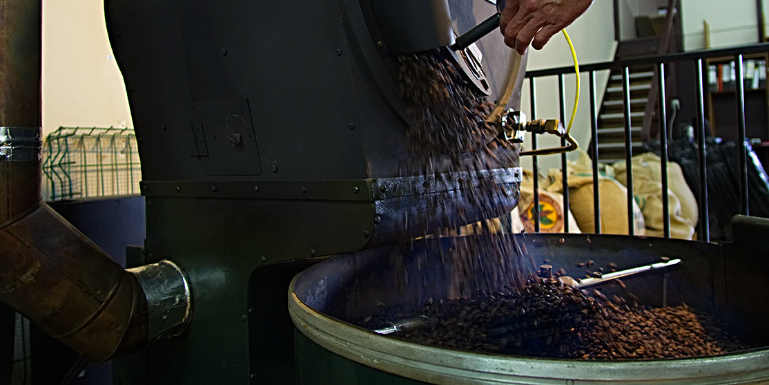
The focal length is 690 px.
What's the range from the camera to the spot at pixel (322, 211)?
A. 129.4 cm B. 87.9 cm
A
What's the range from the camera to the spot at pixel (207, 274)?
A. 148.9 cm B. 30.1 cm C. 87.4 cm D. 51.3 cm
A
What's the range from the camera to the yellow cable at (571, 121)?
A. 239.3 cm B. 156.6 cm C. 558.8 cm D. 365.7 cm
B
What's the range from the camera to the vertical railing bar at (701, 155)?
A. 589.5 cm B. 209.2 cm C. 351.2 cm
B
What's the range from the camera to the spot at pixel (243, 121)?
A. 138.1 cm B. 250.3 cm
A
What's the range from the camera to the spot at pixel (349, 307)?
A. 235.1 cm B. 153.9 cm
B
